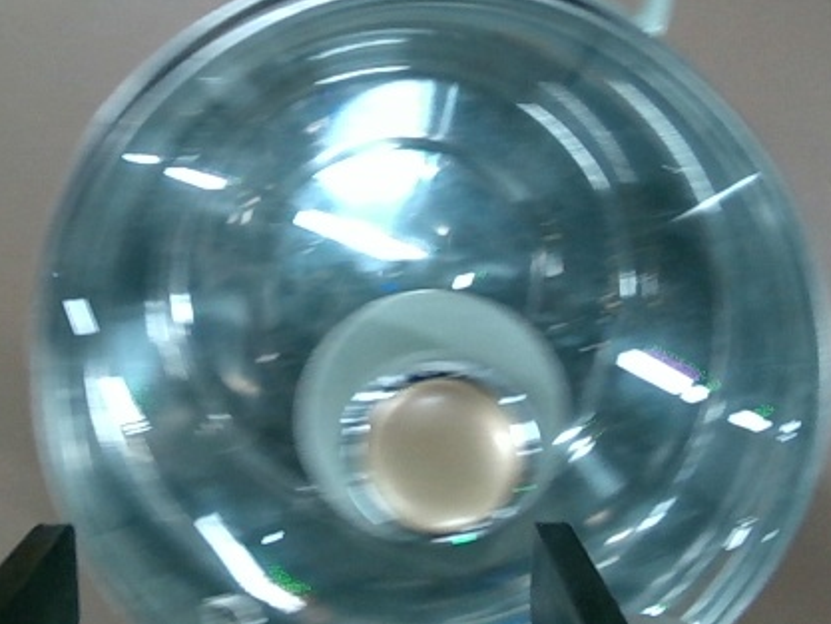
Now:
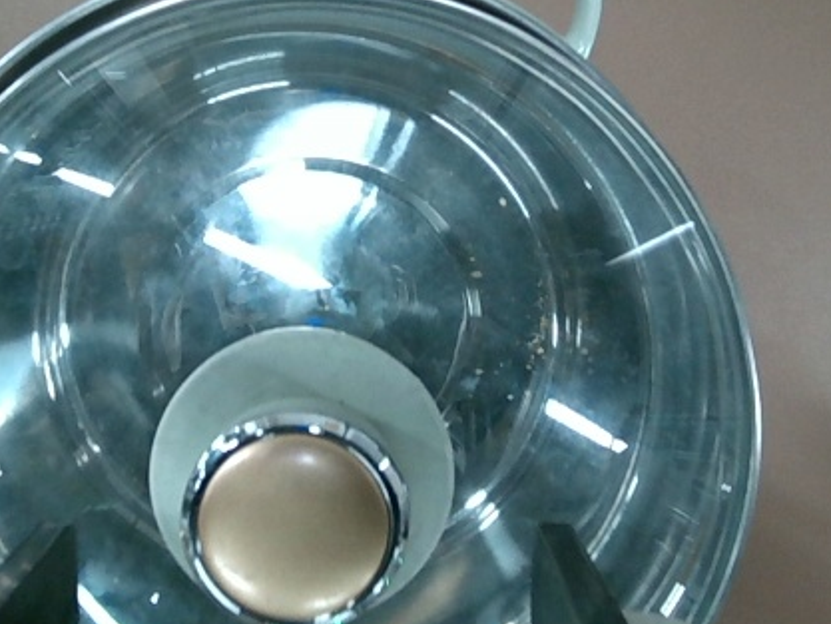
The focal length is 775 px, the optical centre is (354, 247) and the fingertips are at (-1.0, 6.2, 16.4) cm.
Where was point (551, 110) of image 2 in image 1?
[621, 86]
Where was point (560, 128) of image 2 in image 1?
[630, 101]
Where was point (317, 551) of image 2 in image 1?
[460, 475]
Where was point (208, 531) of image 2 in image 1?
[368, 461]
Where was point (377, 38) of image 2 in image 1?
[459, 30]
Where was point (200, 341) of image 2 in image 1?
[307, 310]
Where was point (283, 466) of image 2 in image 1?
[430, 405]
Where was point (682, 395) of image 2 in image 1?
[754, 341]
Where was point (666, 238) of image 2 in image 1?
[731, 192]
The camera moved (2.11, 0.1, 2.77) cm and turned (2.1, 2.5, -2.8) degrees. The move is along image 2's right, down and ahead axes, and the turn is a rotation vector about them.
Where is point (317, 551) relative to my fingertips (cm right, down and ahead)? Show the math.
In image 1: (460, 475)
Lens distortion: small
Corrected for the turn = (460, 475) rotated by (-2.1, -2.5, 2.8) degrees = (415, 509)
Disparity in x = 415 - 317 = 98 px
Pixels from centre = 415 - 354 = 61 px
Depth = (focal length × move right - pixels from centre × move ahead) / disparity = (775 × 2.11 - 61 × 2.77) / 98 = (1635.25 - 168.97) / 98 = 1466.28 / 98 = 15.0 cm
Right of the camera = (x - centre x) × depth / focal length = (317 - 354) × 15.0 / 775 = -0.7 cm
Down from the camera = (y - centre y) × depth / focal length = (551 - 247) × 15.0 / 775 = 5.9 cm
Offset = (right, down, depth) - fingertips = (-0.7, 5.9, 15.0) - (-1.0, 6.2, 16.4) = (0.3, -0.3, -1.4) cm
Is that point where the fingertips would close? yes
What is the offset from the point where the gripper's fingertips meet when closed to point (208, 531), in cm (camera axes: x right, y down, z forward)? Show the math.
In image 1: (368, 461)
Lens distortion: small
Corrected for the turn = (368, 461) rotated by (-2.1, -2.5, 2.8) degrees = (323, 492)
Disparity in x = 323 - 208 = 115 px
Pixels from centre = 323 - 354 = -31 px
Depth = (focal length × move right - pixels from centre × move ahead) / disparity = (775 × 2.11 - (-31) × 2.77) / 115 = (1635.25 - (-85.87)) / 115 = 1721.12 / 115 = 15.0 cm
Right of the camera = (x - centre x) × depth / focal length = (208 - 354) × 15.0 / 775 = -2.8 cm
Down from the camera = (y - centre y) × depth / focal length = (531 - 247) × 15.0 / 775 = 5.5 cm
Offset = (right, down, depth) - fingertips = (-2.8, 5.5, 15.0) - (-1.0, 6.2, 16.4) = (-1.8, -0.7, -1.4) cm
Is that point where the fingertips would close? yes
